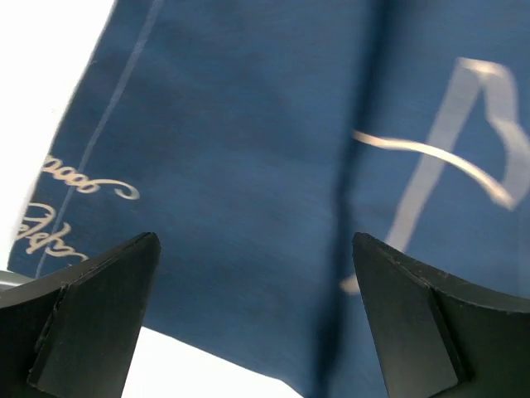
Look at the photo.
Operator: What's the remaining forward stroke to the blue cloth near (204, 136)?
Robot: Roughly 6.0 cm.
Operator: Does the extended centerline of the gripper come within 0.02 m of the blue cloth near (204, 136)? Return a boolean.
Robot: False
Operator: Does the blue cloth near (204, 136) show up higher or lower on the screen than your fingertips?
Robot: Higher.
